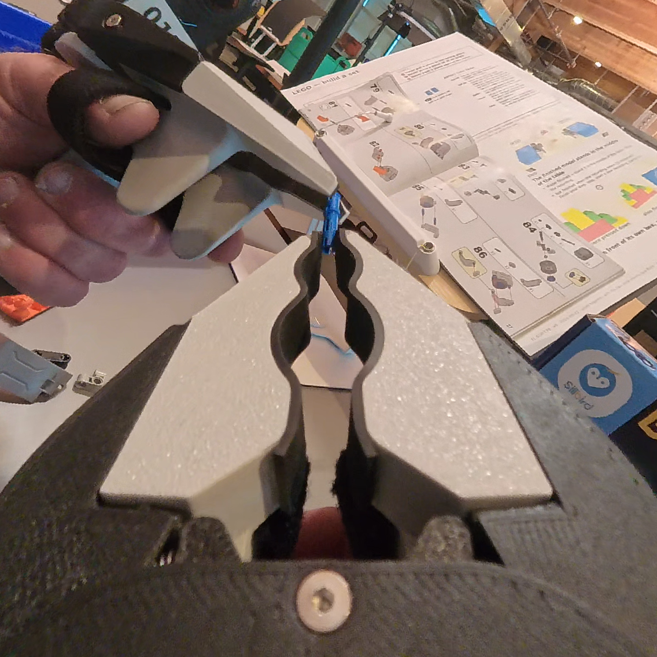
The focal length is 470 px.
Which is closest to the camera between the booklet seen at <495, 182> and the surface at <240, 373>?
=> the surface at <240, 373>
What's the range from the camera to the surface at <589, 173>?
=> 17.9 inches
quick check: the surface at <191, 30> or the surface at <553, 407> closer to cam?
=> the surface at <553, 407>
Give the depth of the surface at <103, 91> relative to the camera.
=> 6.1 inches
